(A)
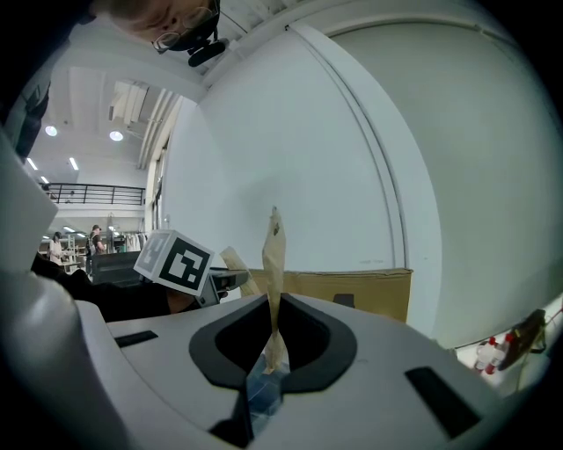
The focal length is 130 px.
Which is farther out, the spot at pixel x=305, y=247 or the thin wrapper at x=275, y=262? The spot at pixel x=305, y=247.
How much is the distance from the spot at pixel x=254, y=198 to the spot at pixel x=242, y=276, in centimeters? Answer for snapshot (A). Roughly 35.8 centimetres.
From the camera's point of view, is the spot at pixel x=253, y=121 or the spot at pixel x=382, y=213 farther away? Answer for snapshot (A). The spot at pixel x=253, y=121.
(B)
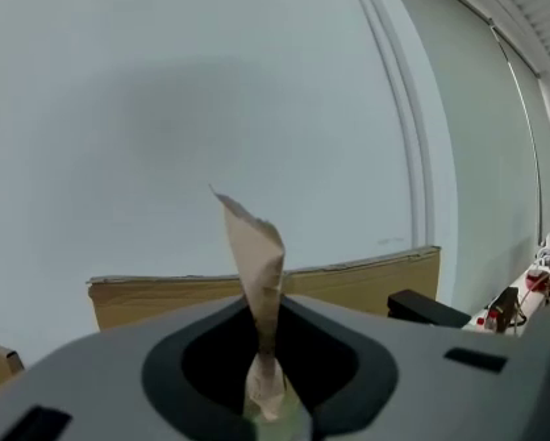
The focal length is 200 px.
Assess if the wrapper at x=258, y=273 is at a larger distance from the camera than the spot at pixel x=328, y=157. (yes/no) No.
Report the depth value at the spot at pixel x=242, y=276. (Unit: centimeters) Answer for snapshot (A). Roughly 25.5 centimetres.
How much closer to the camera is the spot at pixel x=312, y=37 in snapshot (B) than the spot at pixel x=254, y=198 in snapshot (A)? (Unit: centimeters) 24.7 centimetres.
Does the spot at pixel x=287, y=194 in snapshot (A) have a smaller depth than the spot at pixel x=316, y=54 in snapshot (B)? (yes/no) No.
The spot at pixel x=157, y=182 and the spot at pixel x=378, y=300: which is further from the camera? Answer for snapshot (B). The spot at pixel x=378, y=300.
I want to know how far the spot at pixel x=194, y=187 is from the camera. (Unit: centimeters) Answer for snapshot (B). Roughly 27.2 centimetres.
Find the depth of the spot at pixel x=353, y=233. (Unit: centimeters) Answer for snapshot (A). Roughly 33.8 centimetres.
